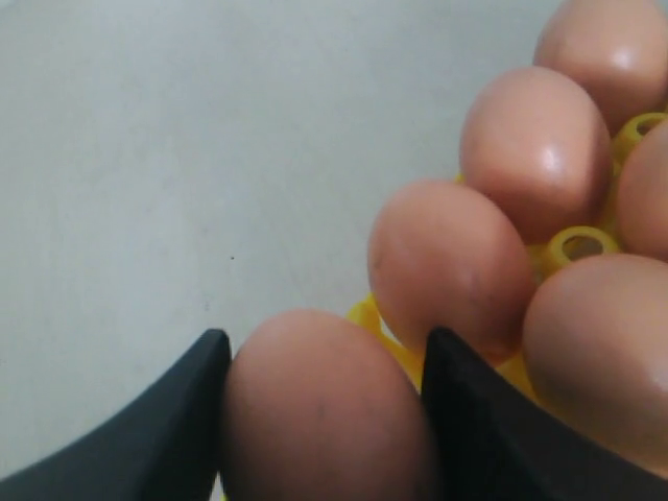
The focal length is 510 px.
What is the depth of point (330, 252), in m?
0.241
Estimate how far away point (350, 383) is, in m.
0.097
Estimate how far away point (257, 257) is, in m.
0.254
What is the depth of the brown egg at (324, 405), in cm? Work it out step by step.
True size ≈ 3.9 cm
Endpoints: (224, 405), (421, 405)
Apparent size = 421 - 224 = 197 px
Distance from the camera = focal length · true size / apparent size = 510 · 3.9 / 197 = 10.1 cm
